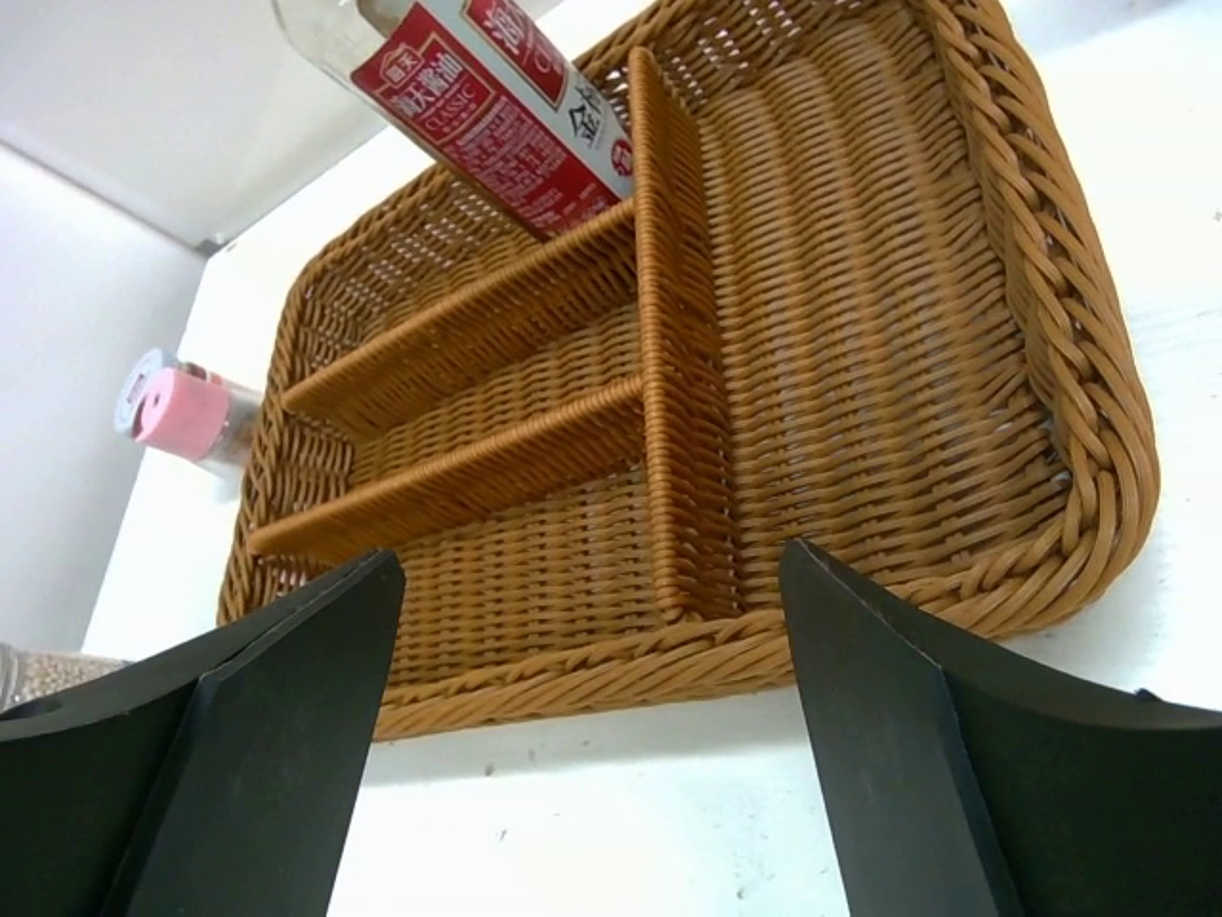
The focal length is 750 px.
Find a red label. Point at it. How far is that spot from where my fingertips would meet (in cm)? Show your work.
Where the fingertips would meet: at (589, 562), depth ≈ 14.9 cm
Red label: at (422, 77), depth ≈ 25.0 cm
Ahead = object depth - fingertip depth = 25.0 - 14.9 = 10.1 cm
Right of the fingertips ≈ -5.9 cm
Down from the fingertips ≈ -14.9 cm
Distance = sqrt(ahead^2 + right^2 + down^2) = sqrt(10.1^2 + (-5.9)^2 + (-14.9)^2) = 18.9 cm
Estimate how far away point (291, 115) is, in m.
0.67
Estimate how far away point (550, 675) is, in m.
0.24
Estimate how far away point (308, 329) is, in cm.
45.8
